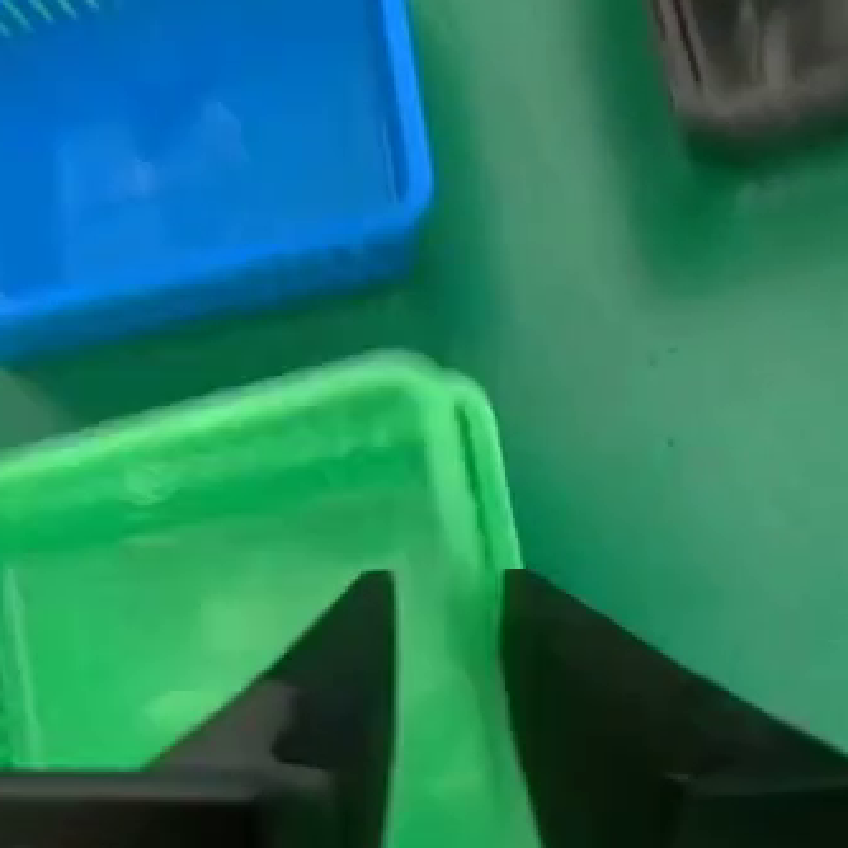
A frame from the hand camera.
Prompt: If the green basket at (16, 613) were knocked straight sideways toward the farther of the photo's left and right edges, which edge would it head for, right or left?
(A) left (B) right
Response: (B) right

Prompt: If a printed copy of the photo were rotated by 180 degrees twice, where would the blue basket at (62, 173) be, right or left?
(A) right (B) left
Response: (B) left

